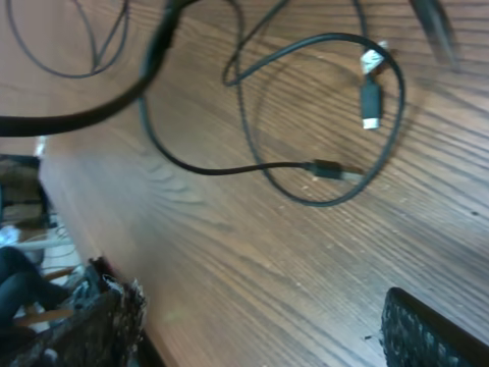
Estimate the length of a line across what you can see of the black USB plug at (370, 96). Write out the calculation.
Actual size ≈ 3.1 cm
Edges: (370, 79), (370, 128)
Size in pixels = 128 − 79 = 49 px
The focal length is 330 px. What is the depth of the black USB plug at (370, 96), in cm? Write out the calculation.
Depth = focal length × actual size ÷ size in pixels = 330 × 3.1 ÷ 49 = 20.9 cm
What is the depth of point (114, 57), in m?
0.484
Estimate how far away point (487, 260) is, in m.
0.168
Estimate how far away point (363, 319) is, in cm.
21.4
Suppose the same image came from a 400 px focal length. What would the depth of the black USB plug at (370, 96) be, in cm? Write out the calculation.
Depth = focal length × actual size ÷ size in pixels = 400 × 3.1 ÷ 49 = 25.3 cm
